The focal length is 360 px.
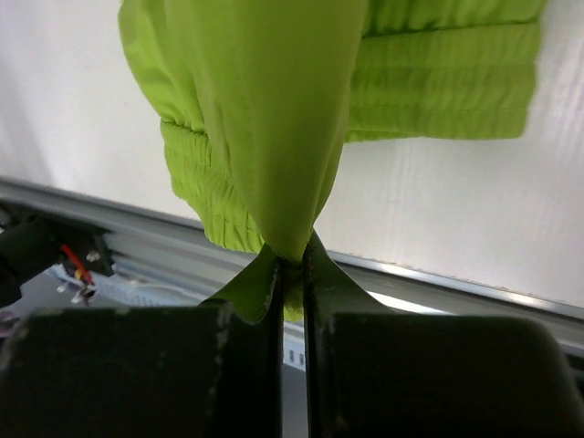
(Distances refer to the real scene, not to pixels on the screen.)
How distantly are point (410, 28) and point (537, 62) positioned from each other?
6.9 centimetres

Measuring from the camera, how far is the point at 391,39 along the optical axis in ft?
0.576

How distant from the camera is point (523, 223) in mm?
213

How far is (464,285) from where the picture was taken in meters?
0.245

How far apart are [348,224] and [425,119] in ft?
0.326

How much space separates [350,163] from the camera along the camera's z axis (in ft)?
0.799

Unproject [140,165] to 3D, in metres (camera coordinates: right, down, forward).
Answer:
(-0.140, -0.048, 0.328)

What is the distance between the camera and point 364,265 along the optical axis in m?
0.274

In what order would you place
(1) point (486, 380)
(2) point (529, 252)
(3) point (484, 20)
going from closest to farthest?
1. (1) point (486, 380)
2. (3) point (484, 20)
3. (2) point (529, 252)

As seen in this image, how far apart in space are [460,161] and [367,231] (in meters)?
0.080

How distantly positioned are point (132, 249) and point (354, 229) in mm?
256

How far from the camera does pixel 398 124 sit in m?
0.194

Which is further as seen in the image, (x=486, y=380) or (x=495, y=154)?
(x=495, y=154)

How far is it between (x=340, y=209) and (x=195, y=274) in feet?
0.590

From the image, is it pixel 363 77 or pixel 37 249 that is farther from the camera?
pixel 37 249

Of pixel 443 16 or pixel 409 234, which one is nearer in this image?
pixel 443 16

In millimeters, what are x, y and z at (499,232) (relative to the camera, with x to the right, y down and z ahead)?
(130, 9, 221)

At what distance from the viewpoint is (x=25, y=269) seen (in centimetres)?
40.8

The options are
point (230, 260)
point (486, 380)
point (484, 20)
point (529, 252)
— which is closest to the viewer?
point (486, 380)

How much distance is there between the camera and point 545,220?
0.207m

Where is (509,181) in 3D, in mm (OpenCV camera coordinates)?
(127, -21, 206)

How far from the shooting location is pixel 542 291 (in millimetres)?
224

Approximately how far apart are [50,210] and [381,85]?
0.398m
